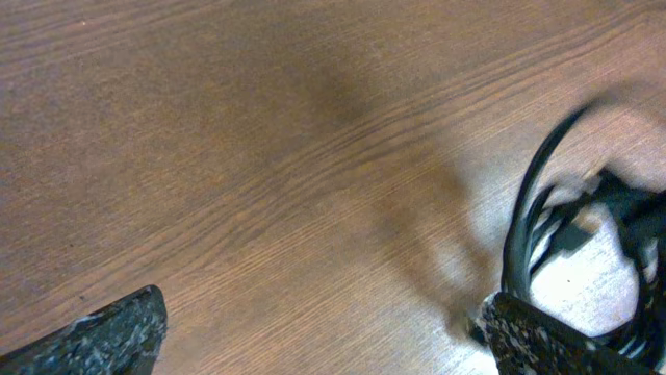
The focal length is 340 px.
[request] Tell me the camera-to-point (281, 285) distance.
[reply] around 23.5 cm
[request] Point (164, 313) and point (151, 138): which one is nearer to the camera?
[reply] point (164, 313)
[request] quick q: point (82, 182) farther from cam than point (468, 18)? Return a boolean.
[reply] false
